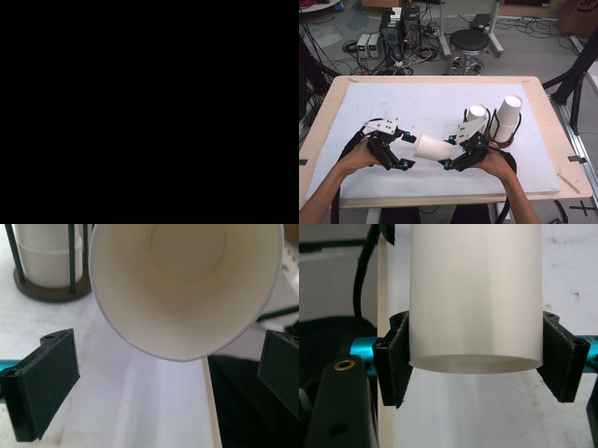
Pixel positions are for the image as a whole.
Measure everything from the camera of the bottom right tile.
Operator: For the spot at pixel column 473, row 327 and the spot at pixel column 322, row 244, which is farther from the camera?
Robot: the spot at pixel column 322, row 244
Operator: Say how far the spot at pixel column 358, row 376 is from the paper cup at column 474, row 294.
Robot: 48mm
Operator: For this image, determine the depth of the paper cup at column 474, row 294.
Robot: 72mm
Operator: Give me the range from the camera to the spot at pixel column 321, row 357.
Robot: 382mm
